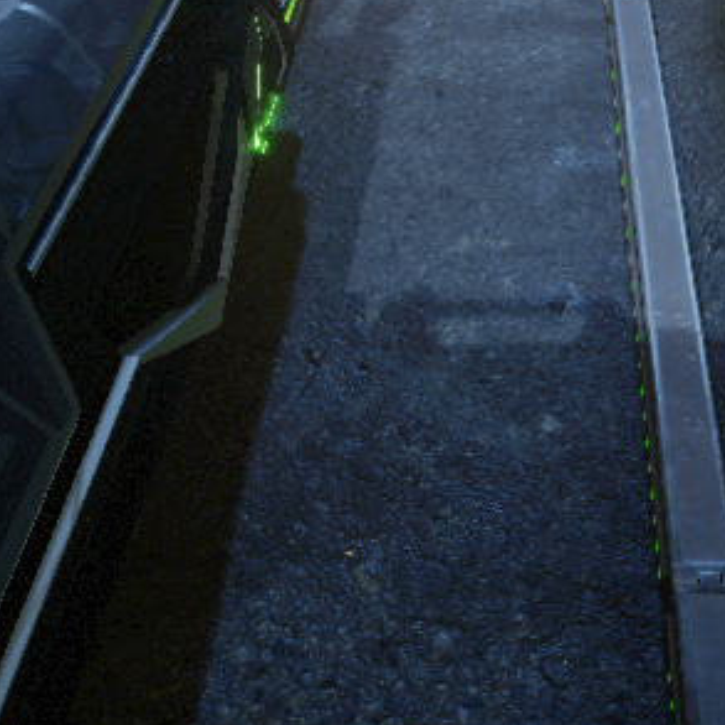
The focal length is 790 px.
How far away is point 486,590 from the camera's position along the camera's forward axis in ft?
28.1

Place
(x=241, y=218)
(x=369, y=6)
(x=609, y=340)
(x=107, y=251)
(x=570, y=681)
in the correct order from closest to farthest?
(x=107, y=251) → (x=570, y=681) → (x=609, y=340) → (x=241, y=218) → (x=369, y=6)

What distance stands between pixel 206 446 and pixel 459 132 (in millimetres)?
6184

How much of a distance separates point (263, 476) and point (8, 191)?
4.15 metres

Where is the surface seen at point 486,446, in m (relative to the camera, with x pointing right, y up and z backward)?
(1.50, -0.94, -9.43)

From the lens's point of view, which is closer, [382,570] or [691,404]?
[691,404]

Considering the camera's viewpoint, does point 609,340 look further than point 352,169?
No

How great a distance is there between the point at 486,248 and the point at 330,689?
575cm

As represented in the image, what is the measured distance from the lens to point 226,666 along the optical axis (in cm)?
887

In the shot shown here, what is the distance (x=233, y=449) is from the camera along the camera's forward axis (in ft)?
33.6

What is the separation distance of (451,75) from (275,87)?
10.8ft

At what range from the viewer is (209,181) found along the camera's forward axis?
29.8 ft

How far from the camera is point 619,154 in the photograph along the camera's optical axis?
1137cm

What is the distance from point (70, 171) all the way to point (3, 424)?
98.8 inches

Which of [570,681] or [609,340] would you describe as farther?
[609,340]

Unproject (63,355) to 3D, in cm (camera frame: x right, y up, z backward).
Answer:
(-225, 13, -673)

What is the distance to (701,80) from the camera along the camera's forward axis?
1157 centimetres

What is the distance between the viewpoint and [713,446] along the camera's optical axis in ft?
26.2

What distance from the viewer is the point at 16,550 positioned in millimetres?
6112

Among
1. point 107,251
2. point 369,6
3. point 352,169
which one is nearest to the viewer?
point 107,251

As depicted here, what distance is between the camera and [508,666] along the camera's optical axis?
26.7 feet

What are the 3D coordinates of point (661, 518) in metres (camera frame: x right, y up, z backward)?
(3.19, -1.62, -8.26)

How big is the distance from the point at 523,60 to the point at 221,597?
9.67m
